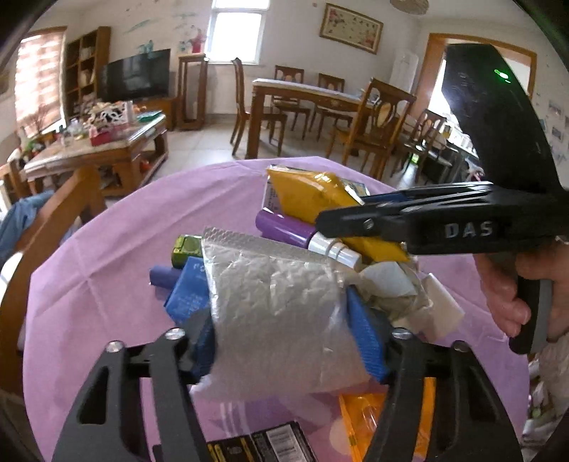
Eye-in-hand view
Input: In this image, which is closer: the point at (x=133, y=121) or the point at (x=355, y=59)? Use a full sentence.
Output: Out of the point at (x=133, y=121) and the point at (x=355, y=59), closest to the camera is the point at (x=133, y=121).
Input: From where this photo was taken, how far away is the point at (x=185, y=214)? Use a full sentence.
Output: From the viewpoint of this photo, the point at (x=185, y=214) is 0.2 m away.
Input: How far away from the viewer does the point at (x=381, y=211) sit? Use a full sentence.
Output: Along the camera's viewing axis, the point at (x=381, y=211) is 0.1 m out.
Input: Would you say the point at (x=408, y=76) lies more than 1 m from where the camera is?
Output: yep
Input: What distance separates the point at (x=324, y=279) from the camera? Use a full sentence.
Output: In this image, the depth of the point at (x=324, y=279) is roughly 0.1 m.
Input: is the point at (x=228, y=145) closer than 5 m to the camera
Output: yep
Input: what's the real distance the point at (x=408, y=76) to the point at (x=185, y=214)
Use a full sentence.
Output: The real-world distance between the point at (x=408, y=76) and the point at (x=185, y=214) is approximately 3.6 m.
